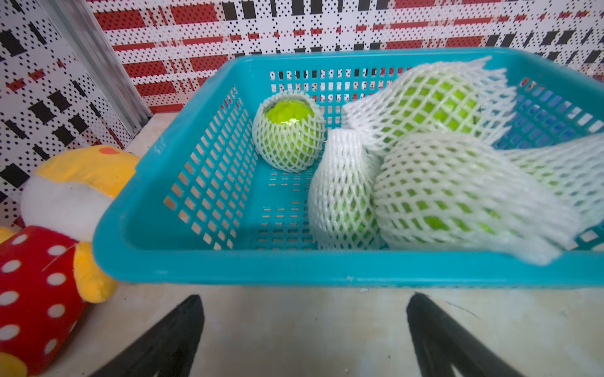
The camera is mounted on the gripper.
Guess how far the spot at column 388, row 343 is from the lens. (in metres)
It's 0.154m away.

Where in the image do you see the teal basket, and how far from the camera (in metres)? Answer "N/A" if you can't see it.
column 293, row 268, 0.083m

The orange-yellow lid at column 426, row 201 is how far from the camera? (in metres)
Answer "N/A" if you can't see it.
N/A

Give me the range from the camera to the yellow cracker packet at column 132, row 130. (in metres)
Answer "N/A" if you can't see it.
N/A

Give me the depth of the spot at column 282, row 86. (in metres)
About 0.272m from the camera.

